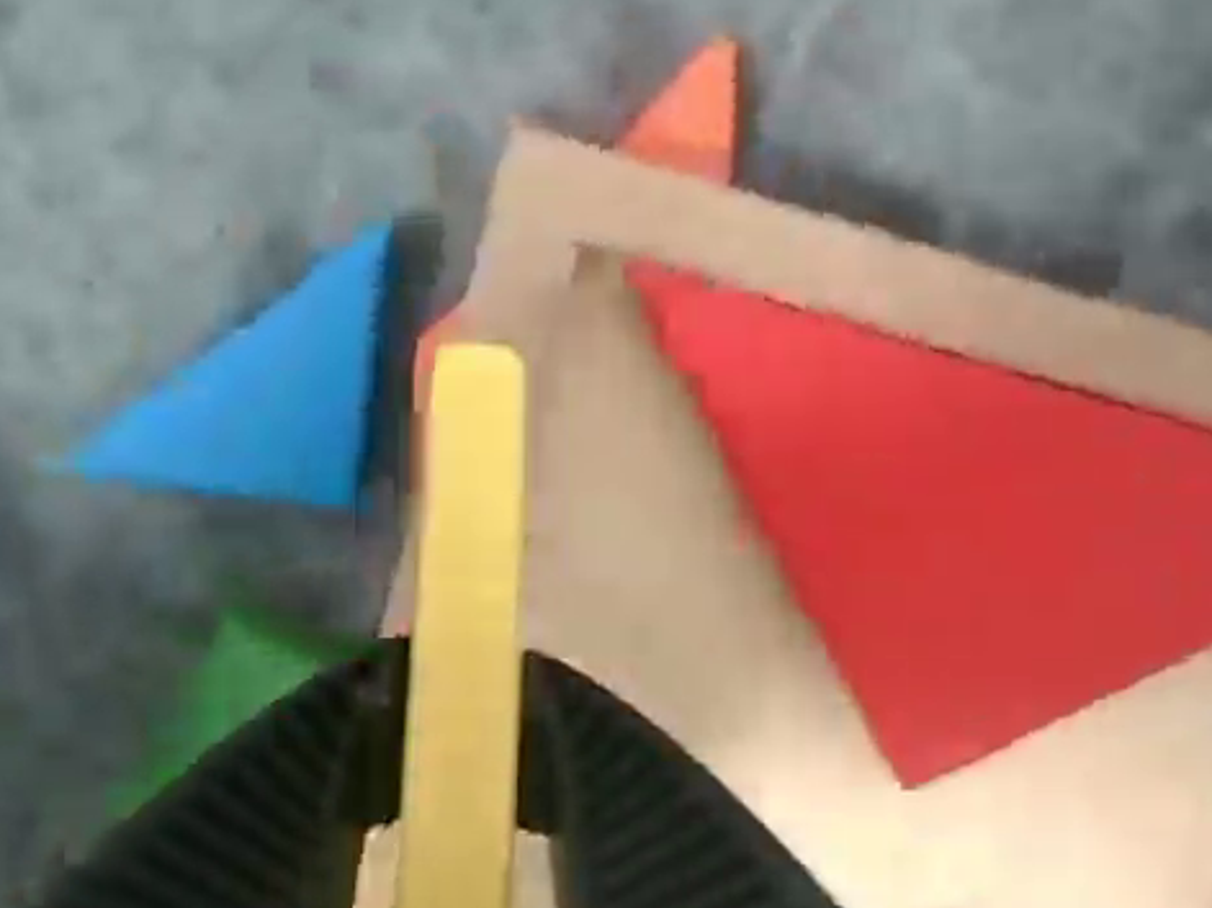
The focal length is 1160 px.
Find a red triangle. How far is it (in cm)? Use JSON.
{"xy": [979, 518], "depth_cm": 13.9}
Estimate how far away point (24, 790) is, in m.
0.186
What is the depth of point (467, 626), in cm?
11.0
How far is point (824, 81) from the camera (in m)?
0.149
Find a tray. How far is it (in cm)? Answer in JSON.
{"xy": [901, 286], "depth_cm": 13.5}
